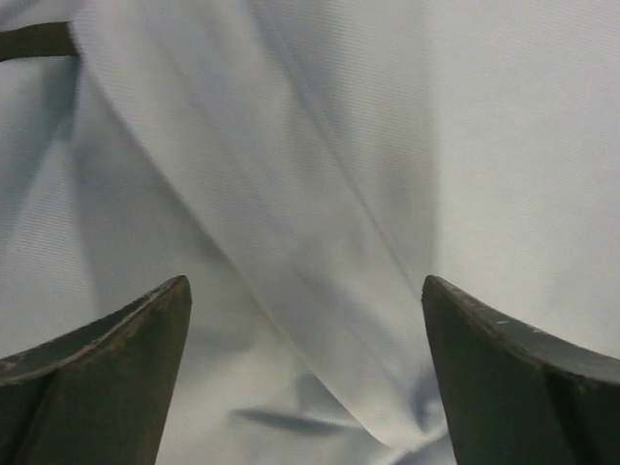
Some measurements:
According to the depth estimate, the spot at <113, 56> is 129 mm from the camera.
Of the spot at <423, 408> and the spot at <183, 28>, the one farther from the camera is the spot at <423, 408>.
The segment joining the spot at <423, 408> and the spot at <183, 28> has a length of 179 mm.
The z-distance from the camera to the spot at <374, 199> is 173 mm.
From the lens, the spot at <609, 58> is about 176 mm away.
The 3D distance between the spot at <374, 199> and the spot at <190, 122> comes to 78 mm.
